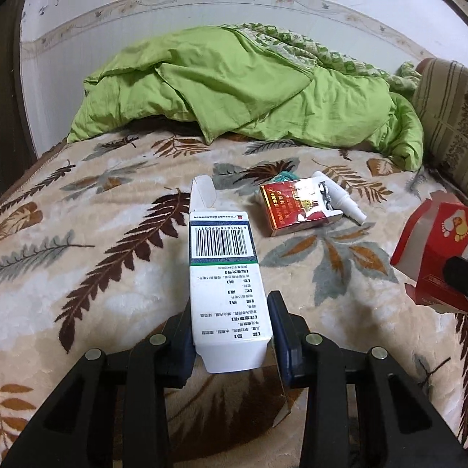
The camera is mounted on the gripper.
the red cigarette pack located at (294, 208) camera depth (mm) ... 235
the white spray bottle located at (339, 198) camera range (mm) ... 269
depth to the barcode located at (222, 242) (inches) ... 4.5
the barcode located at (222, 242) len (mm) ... 30
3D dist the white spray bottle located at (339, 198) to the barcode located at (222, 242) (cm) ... 22.0
